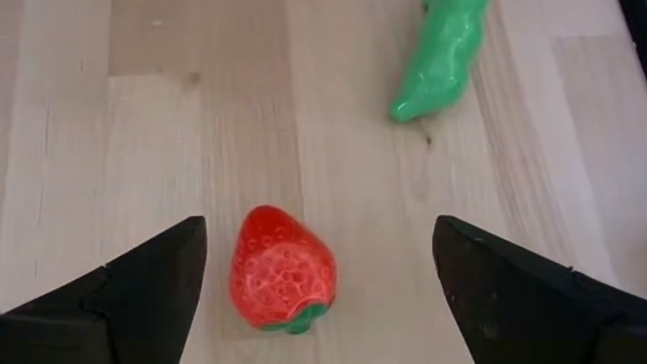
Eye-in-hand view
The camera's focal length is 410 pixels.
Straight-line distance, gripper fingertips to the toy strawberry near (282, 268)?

approximately 4.0 cm

